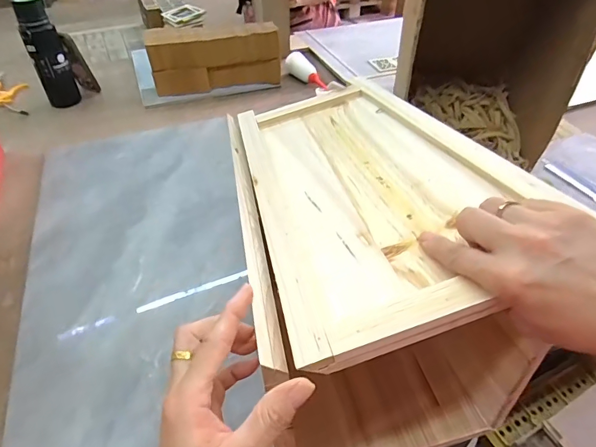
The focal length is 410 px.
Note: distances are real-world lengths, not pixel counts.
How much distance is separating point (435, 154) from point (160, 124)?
0.793 meters

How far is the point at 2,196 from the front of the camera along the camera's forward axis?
0.812 m

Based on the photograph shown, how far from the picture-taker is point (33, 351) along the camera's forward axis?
545 mm

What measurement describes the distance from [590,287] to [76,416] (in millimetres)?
545

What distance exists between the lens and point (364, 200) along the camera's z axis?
405mm

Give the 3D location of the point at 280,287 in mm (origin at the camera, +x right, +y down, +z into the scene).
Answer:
(-14, 51, 324)

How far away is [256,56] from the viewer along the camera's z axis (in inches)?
43.34

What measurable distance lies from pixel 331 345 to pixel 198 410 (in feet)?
0.303

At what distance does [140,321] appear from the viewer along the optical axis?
0.591m

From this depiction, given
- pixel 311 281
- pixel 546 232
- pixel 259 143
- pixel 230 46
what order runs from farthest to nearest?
pixel 230 46
pixel 259 143
pixel 311 281
pixel 546 232

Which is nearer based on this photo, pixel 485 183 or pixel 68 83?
pixel 485 183

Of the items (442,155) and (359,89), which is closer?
(442,155)

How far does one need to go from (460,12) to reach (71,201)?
0.936 m

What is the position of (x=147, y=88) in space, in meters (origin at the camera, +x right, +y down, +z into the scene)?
(-0.419, -0.378, 1.135)

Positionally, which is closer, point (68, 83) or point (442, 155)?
point (442, 155)

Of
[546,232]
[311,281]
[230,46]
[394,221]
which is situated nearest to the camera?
[546,232]

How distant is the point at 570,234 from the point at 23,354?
63.3cm

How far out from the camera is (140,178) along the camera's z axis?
2.729 feet

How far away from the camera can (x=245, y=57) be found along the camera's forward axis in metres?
1.095

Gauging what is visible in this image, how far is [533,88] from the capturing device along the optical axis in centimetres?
79.6

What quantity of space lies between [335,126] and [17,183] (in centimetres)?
70.9

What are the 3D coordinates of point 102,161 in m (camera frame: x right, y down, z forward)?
(-0.413, -0.132, 0.860)

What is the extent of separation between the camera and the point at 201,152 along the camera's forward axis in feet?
2.957
